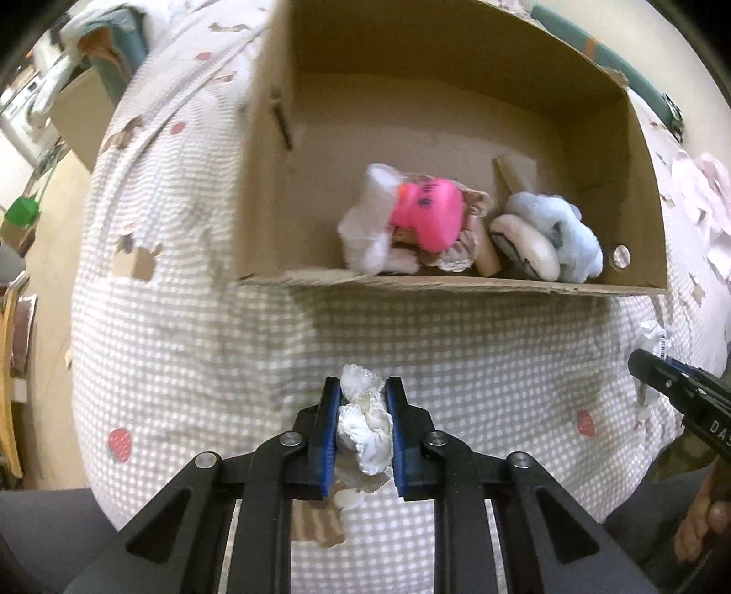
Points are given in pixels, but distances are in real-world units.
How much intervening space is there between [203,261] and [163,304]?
4.0cm

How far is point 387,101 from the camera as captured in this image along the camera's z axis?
0.18m

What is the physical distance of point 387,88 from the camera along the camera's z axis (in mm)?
176

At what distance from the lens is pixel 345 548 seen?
0.366 ft

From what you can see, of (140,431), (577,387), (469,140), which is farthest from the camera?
(469,140)

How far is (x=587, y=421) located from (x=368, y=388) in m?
0.19

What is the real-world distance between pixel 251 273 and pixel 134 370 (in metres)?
0.14

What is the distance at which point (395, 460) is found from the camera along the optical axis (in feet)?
0.25

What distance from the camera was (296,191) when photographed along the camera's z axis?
0.576 ft

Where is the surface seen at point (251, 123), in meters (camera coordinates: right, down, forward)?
(-0.039, -0.066, 0.078)

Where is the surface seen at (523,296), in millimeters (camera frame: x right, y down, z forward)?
(107, -10, 166)

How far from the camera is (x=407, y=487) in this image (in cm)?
6.5

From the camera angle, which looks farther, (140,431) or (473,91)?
(473,91)

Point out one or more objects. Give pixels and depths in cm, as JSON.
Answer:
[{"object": "pink toy", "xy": [427, 214], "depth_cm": 14.1}, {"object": "checked bedspread", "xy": [205, 343], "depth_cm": 14.4}, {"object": "light blue fluffy scrunchie", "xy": [567, 233], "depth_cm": 13.3}, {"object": "cardboard box", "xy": [270, 136], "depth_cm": 10.9}, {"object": "white satin scrunchie", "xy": [365, 422], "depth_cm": 9.3}]

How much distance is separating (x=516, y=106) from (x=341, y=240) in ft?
0.73

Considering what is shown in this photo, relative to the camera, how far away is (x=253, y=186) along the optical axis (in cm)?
9.1

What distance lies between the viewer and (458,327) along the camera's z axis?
0.528 ft

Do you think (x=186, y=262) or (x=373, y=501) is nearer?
(x=373, y=501)
